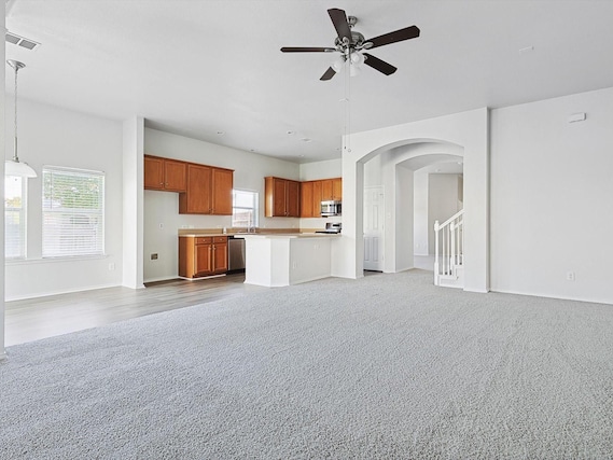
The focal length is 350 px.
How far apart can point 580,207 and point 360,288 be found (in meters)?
3.42

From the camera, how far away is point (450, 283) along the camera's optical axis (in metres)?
6.03

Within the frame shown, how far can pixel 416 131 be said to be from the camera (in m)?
6.18

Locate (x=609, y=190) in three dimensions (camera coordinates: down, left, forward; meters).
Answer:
(-0.55, -4.16, 4.68)

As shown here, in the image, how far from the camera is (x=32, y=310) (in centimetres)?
442

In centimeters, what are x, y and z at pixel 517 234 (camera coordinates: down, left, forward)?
(7, -331, 536)

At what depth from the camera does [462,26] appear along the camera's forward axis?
323 cm

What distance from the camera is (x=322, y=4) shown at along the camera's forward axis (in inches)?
116

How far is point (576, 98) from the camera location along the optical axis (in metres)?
4.89

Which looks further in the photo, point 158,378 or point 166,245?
point 166,245

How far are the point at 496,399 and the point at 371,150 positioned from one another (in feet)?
17.6

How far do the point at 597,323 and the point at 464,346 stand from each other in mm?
1900

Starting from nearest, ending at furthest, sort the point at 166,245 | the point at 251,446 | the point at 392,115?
1. the point at 251,446
2. the point at 392,115
3. the point at 166,245

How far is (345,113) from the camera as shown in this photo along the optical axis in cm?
580

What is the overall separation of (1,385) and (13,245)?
3.62 metres

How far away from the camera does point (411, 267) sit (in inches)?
340

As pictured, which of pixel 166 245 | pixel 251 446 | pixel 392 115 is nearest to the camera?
pixel 251 446

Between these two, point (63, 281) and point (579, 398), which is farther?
point (63, 281)

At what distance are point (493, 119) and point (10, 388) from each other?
661cm

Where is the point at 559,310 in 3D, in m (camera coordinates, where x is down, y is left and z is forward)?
(1.02, -3.19, 4.30)

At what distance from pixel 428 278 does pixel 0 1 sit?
702cm

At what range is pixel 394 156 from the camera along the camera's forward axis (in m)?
8.00

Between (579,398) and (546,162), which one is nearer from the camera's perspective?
(579,398)
